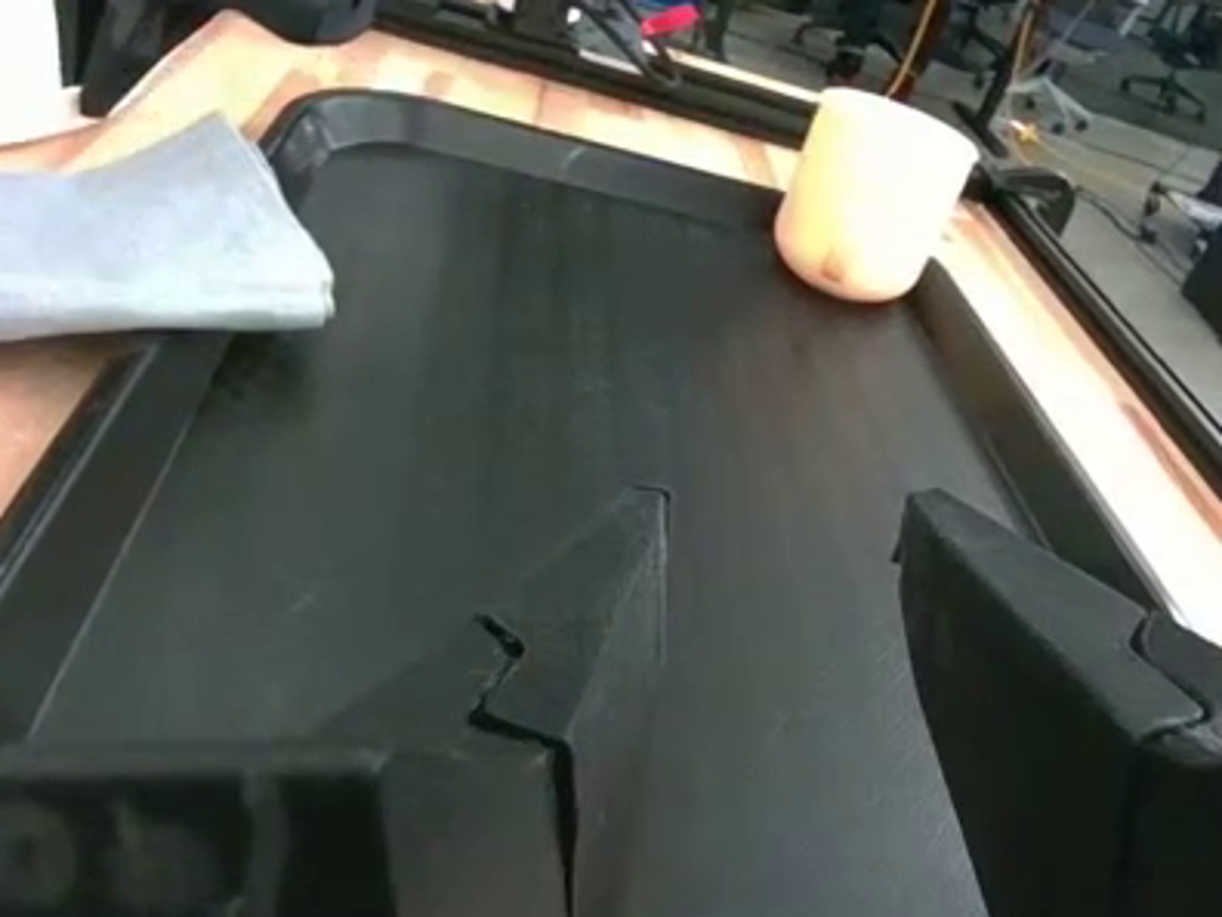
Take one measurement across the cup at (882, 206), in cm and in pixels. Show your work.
Real size ≈ 8.6 cm
Edge pixels: (793, 166), (942, 233)
Size in pixels = √((942 - 793)² + (233 - 166)²) = 163 px
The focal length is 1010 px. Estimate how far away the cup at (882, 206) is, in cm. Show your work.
Distance from the camera = focal length × real size / size in pixels = 1010 × 8.6 / 163 = 53.3 cm
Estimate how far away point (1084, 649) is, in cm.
7.1
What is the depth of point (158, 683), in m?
0.233
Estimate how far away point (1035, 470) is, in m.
0.428
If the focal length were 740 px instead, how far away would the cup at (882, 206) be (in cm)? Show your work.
Distance from the camera = focal length × real size / size in pixels = 740 × 8.6 / 163 = 39.0 cm
